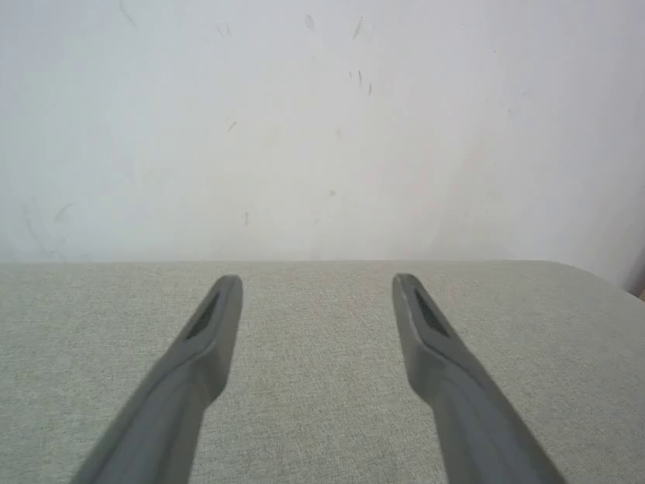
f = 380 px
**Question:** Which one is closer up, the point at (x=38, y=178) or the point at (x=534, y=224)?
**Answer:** the point at (x=38, y=178)

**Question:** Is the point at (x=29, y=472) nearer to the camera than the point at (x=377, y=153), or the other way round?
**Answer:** the point at (x=29, y=472)

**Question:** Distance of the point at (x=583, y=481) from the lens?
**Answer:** 0.23m

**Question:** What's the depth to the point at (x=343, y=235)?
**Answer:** 0.62m

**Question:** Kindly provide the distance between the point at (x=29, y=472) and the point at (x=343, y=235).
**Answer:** 0.48m

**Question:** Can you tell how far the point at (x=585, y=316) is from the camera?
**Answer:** 0.44m

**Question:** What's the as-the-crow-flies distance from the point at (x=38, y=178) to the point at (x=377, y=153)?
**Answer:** 0.43m

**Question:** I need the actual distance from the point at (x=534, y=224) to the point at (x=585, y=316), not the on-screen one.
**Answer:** 0.35m

